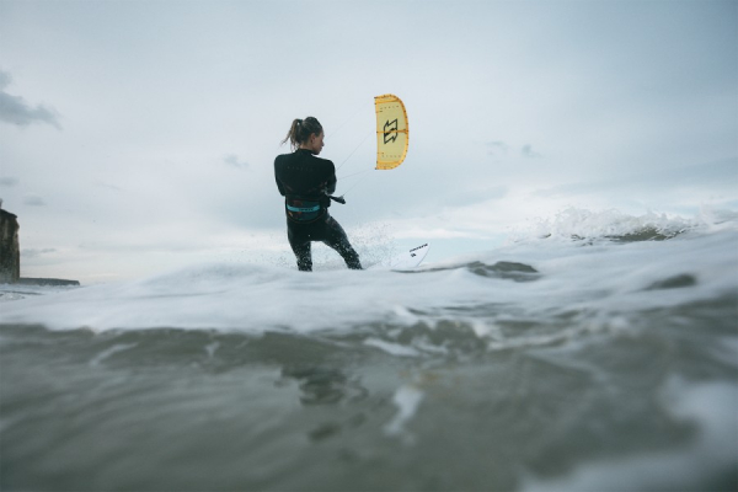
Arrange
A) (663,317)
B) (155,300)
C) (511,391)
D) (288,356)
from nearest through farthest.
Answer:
(511,391) < (663,317) < (288,356) < (155,300)

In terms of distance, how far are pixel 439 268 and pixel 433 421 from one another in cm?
299

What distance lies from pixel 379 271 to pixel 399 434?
2.95 metres

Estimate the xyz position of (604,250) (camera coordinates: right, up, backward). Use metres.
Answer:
(2.18, -0.04, -3.75)

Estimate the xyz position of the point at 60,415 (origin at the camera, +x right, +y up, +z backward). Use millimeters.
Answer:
(-907, -498, -1194)

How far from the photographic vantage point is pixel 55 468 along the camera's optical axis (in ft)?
3.08

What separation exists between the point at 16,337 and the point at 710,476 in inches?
108

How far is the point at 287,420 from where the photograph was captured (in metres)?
1.09

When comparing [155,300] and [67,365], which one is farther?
[155,300]

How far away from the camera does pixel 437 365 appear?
144cm

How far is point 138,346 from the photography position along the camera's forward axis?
1.85m

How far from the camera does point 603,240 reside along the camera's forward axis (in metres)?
6.07

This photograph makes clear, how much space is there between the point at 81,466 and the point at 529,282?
8.52 ft

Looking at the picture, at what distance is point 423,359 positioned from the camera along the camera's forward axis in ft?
5.02

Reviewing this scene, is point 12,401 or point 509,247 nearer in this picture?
point 12,401

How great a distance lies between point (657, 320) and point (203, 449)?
1.47m

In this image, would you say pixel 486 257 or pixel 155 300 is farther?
pixel 486 257

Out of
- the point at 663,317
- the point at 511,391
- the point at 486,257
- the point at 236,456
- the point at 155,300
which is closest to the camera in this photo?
the point at 236,456

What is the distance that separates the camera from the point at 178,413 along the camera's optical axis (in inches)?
45.8

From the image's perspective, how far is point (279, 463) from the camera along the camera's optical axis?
2.92 feet

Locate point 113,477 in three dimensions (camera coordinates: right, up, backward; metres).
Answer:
(-0.56, -0.51, -0.89)

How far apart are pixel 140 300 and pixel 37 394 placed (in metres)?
1.49

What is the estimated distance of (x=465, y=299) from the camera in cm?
243
